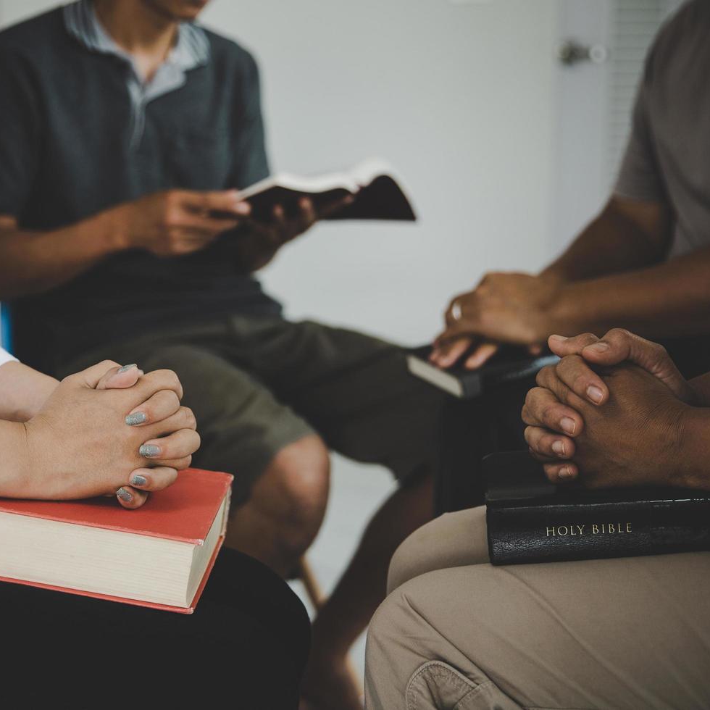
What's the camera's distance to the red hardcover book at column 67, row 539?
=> 65.3 cm
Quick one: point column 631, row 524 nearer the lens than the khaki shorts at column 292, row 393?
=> Yes
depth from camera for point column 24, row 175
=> 118.6 cm
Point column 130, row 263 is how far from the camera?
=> 122.0 cm
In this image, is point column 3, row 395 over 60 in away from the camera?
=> No
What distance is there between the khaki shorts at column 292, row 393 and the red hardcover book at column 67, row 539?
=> 59.3 cm
